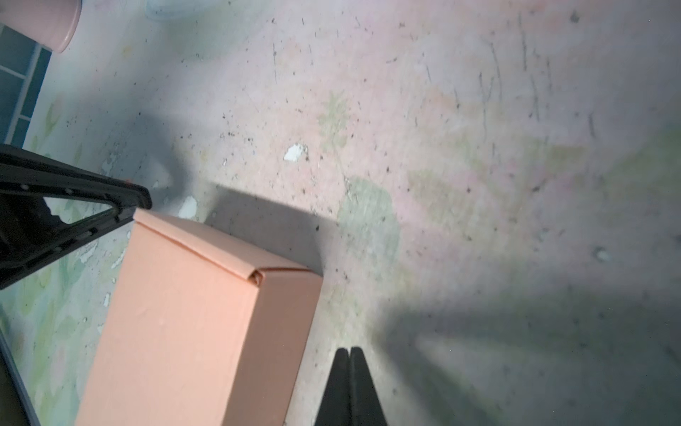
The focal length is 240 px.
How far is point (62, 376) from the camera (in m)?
0.235
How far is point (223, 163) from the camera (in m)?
0.175
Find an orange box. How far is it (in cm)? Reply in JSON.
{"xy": [199, 354], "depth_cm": 10.0}
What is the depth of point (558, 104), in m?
0.095
